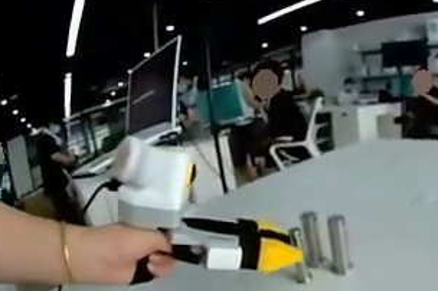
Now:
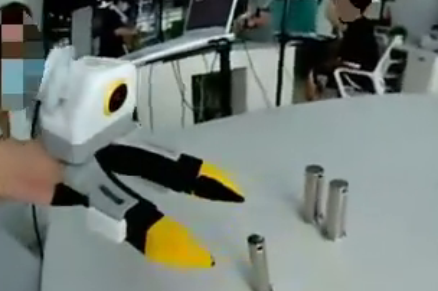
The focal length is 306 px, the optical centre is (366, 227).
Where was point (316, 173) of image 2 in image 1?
[310, 218]
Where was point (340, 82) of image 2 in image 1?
[278, 159]
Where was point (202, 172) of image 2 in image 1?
moved
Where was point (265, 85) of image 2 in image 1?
[209, 180]
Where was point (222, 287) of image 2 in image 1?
out of view
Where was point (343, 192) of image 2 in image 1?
[342, 225]
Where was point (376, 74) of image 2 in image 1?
[309, 141]
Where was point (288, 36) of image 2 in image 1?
[219, 126]
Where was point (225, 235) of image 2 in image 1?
out of view
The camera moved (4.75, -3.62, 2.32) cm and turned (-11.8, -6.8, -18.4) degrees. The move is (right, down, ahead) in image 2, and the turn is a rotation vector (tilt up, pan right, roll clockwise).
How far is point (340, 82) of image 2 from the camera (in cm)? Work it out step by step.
Match in image 1: (278, 159)
Lens distortion: too large to triangulate
Estimated depth: about 221.6 cm
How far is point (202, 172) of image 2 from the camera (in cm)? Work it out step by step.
Match in image 1: it moved, so can't triangulate
Estimated depth: about 22.2 cm
